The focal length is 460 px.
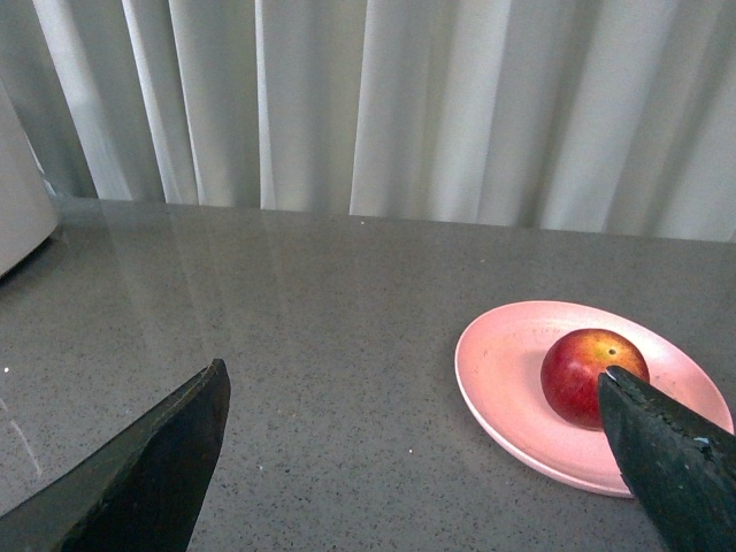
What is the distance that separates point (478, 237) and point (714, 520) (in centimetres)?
65.0

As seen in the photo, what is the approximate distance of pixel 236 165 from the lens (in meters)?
0.751

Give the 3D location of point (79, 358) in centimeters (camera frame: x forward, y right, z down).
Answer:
(46.1, -29.1, 7.6)

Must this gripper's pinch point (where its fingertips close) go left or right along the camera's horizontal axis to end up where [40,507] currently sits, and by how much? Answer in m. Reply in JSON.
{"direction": "left", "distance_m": 0.053}

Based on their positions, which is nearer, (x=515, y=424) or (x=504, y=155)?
(x=515, y=424)

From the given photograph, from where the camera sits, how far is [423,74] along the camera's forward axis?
0.625m

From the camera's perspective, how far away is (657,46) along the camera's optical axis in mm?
563

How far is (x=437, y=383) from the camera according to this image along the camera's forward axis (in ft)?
1.411

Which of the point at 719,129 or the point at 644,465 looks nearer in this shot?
the point at 644,465

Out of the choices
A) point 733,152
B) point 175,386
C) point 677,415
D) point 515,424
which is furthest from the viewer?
point 733,152

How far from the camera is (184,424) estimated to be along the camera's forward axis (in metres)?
0.080

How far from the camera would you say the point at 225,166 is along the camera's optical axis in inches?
29.24

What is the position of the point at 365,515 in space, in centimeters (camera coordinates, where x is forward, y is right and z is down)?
(32.0, -0.1, 16.3)

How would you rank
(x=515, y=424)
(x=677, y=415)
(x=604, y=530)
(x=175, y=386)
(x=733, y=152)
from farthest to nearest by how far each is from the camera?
(x=733, y=152), (x=175, y=386), (x=515, y=424), (x=604, y=530), (x=677, y=415)

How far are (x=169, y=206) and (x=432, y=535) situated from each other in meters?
0.698

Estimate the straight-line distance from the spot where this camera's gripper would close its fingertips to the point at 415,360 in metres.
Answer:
0.362

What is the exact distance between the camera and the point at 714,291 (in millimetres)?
574

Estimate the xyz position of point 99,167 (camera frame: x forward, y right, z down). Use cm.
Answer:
(78.0, -45.9, -19.8)

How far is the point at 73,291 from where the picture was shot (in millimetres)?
569

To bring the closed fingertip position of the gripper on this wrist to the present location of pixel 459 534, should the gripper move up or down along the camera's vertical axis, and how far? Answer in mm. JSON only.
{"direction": "down", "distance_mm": 149}

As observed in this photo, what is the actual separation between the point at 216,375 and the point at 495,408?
13.63 inches

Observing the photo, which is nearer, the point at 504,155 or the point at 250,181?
the point at 504,155

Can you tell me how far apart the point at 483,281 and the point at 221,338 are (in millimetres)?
326

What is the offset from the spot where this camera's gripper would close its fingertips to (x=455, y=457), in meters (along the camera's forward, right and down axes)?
(0.259, 0.061, 0.116)

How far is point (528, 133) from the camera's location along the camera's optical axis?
645 millimetres

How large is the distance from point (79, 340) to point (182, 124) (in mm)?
385

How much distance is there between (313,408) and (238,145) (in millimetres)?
494
